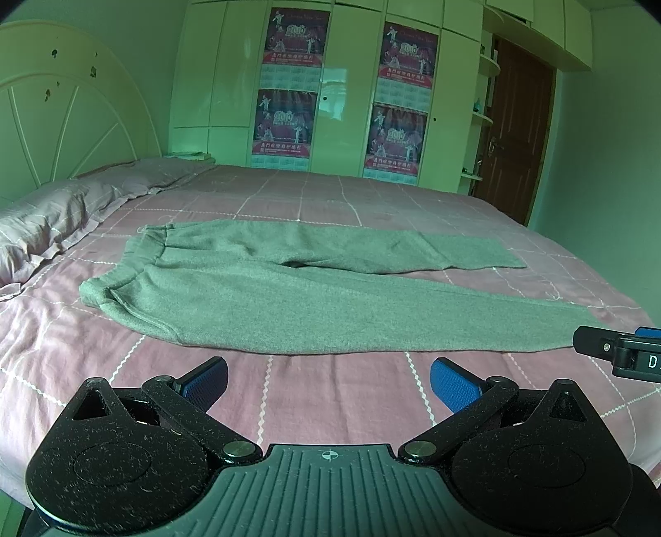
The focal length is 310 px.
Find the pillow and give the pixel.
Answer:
(46,219)

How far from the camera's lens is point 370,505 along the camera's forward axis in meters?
0.05

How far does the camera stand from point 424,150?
1954mm

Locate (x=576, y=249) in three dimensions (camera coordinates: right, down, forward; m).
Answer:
(2.134, -0.320, 2.099)

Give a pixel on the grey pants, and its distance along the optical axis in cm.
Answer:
[314,302], 41.4 cm

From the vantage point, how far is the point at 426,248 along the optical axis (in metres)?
0.67

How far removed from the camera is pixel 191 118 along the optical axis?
5.610 feet

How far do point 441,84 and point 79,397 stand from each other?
91.83 inches

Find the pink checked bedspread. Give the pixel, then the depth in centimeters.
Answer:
(339,397), 27.1 centimeters

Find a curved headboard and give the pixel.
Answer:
(70, 112)

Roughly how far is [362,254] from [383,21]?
6.306ft

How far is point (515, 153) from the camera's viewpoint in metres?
2.35

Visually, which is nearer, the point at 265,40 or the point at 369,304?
the point at 369,304

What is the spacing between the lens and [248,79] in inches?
64.50

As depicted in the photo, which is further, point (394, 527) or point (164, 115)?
point (164, 115)

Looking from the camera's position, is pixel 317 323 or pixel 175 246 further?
pixel 175 246

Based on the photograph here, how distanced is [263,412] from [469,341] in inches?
10.37

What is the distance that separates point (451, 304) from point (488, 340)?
96mm

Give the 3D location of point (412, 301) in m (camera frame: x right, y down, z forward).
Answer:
(0.116, 0.023, 0.447)

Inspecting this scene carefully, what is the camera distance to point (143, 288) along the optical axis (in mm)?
373

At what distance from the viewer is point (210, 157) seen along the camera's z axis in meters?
1.81
